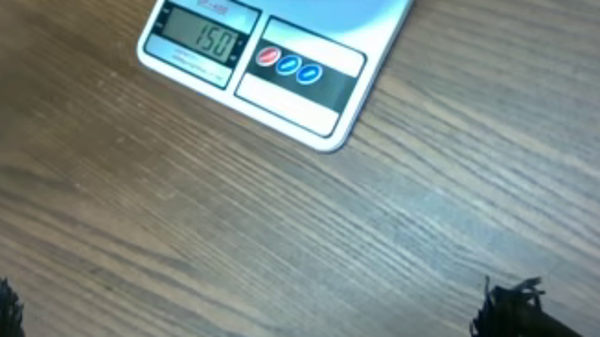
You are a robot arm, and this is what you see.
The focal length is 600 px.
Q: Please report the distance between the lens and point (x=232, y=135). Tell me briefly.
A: I'd say 15.0 inches.
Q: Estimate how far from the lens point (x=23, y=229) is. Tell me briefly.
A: Roughly 15.8 inches.
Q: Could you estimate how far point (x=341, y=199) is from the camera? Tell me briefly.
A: It's about 14.3 inches away.
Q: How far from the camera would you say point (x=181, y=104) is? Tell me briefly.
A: Point (x=181, y=104) sits about 15.4 inches away.
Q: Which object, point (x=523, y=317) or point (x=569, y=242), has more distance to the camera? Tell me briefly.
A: It would be point (x=569, y=242).
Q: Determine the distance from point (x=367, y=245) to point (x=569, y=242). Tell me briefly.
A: About 4.2 inches, straight-line.
